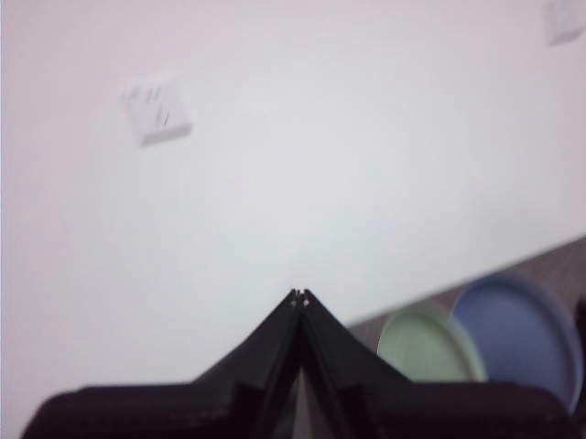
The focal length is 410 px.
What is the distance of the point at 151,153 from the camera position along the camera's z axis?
0.669 metres

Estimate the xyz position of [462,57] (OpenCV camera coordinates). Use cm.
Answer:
(32.6, -32.7, 83.7)

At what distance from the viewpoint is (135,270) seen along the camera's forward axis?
67.7cm

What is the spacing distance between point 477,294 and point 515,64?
519mm

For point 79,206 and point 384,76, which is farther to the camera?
point 384,76

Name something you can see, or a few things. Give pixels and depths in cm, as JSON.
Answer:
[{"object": "blue plate", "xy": [517, 332], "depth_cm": 56.6}, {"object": "green plate", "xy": [429, 346], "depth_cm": 55.7}]

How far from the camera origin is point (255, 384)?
0.076 m

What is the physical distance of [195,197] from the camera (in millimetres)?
701

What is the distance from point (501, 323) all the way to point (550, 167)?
1.544 feet

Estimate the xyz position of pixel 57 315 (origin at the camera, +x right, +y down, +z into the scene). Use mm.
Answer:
(-374, 147, 645)

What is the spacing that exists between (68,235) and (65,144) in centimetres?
13.9

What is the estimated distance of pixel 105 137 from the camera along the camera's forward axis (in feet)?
2.107

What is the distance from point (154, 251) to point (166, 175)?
0.128 m

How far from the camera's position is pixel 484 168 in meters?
0.861

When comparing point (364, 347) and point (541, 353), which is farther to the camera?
point (541, 353)

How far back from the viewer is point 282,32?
2.388 ft

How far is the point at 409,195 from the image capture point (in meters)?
0.820

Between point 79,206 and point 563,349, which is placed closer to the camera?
point 563,349
